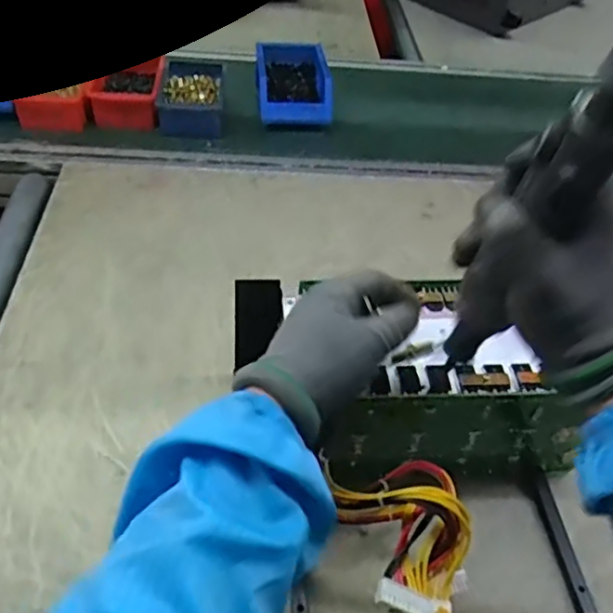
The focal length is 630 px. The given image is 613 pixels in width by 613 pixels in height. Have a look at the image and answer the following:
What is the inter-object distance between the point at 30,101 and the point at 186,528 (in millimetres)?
767

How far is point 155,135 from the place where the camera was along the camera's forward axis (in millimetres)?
904

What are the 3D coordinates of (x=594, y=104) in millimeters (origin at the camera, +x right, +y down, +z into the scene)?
(130, -91, 283)

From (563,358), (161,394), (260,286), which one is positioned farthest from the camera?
(161,394)

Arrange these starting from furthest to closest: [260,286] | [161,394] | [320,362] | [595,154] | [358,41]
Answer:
[358,41] > [161,394] > [260,286] > [320,362] > [595,154]

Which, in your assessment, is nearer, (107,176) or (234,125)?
(107,176)

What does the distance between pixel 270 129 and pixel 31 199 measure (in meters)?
0.34

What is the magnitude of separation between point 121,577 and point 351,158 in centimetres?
72.6

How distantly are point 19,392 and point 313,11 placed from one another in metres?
0.99

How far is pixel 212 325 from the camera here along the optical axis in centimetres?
65.7

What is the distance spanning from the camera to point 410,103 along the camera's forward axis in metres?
0.99

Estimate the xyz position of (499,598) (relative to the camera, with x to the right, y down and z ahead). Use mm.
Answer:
(148, 225, 485)

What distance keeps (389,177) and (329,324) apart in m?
0.54

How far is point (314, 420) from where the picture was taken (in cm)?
35.6

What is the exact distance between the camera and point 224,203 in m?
0.80

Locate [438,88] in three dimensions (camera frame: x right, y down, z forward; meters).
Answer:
(0.215, -0.354, 1.025)

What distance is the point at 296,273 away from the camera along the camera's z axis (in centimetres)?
74.1

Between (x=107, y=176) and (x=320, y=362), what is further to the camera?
(x=107, y=176)

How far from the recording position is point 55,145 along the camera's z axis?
33.48 inches

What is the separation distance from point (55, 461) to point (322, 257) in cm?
37.7

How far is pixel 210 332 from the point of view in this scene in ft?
2.13

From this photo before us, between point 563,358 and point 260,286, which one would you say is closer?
point 563,358

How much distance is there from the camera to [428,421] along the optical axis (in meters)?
0.48
